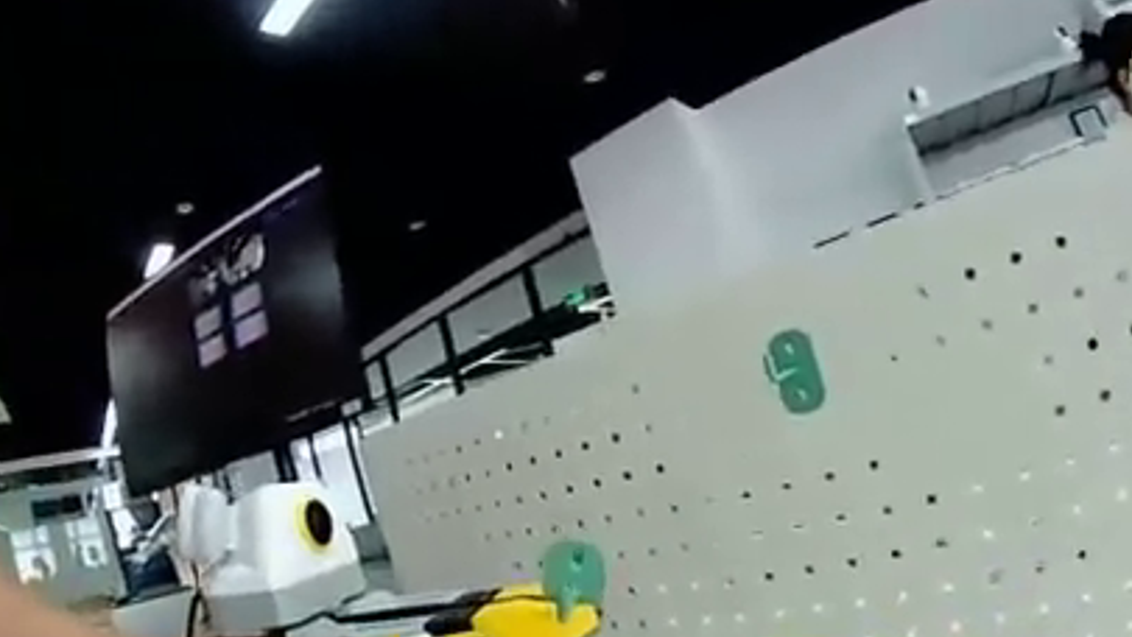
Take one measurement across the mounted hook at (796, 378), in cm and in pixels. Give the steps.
Physical size ~ 4.8 cm
Opposite edges: (780, 331), (809, 416)
Size in pixels = sqrt((809 - 780)**2 + (416 - 331)**2) = 90 px
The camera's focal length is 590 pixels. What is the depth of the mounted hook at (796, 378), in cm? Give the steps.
Distance = focal length * physical size / size in pixels = 590 * 4.8 / 90 = 31.5 cm
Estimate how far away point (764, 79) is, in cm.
272.4
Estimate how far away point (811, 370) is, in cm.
30.0
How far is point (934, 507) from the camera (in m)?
0.266
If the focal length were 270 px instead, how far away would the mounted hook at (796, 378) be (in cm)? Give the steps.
Distance = focal length * physical size / size in pixels = 270 * 4.8 / 90 = 14.4 cm
